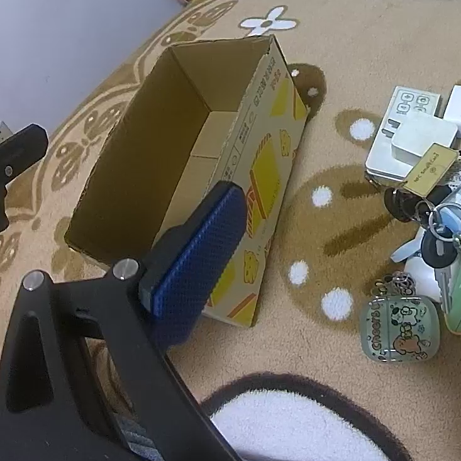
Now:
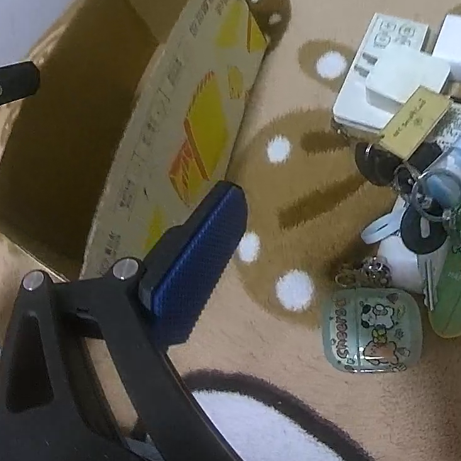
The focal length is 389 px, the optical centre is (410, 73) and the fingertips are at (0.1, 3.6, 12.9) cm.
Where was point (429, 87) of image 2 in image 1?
[441, 143]
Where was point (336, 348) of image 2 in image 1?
[372, 342]
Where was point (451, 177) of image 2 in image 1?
[459, 208]
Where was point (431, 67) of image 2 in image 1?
[442, 128]
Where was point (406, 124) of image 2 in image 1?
[424, 172]
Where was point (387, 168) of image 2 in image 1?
[410, 205]
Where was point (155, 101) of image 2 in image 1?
[230, 155]
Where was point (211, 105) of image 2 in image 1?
[268, 161]
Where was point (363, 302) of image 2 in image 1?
[393, 305]
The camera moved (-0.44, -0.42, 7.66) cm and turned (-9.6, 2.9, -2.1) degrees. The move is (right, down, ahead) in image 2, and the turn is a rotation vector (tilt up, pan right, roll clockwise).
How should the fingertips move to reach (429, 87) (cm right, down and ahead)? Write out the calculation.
Match in image 1: (441, 143)
Lens distortion: small
Without the rotation = (441, 143) rotated by (9.6, -2.9, 2.1) degrees = (420, 78)
Disparity in x = 420 - 429 = -9 px, too small to triangulate
Depth by eye: about 26.8 cm
Right of the camera = (x - centre x) * depth / focal length = (429 - 410) * 26.8 / 389 = 1.3 cm
Down from the camera = (y - centre y) * depth / focal length = (87 - 73) * 26.8 / 389 = 1.0 cm
Offset = (right, down, depth) - fingertips = (1.3, 1.0, 26.8) - (0.1, 3.6, 12.9) = (1.2, -2.6, 13.9) cm
Between the fingers? no
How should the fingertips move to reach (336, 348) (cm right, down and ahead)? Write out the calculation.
Match in image 1: (372, 342)
Lens distortion: significant, but it mostly cancels in the depth
Without the rotation = (372, 342) rotated by (9.6, -2.9, 2.1) degrees = (349, 255)
Disparity in y = 255 - 348 = -93 px
Pixels from centre = 255 - 73 = 182 px
Depth = (focal length * move down - pixels from centre * move ahead) / disparity = (389 * (-0.42) - 182 * 7.66) / (-93) = (-163.38 - 1394.12) / (-93) = -1557.5 / (-93) = 16.7 cm
Right of the camera: about -3.9 cm
Down from the camera: about 14.7 cm
Offset = (right, down, depth) - fingertips = (-3.9, 14.7, 16.7) - (0.1, 3.6, 12.9) = (-4.0, 11.1, 3.8) cm
Between the fingers? no
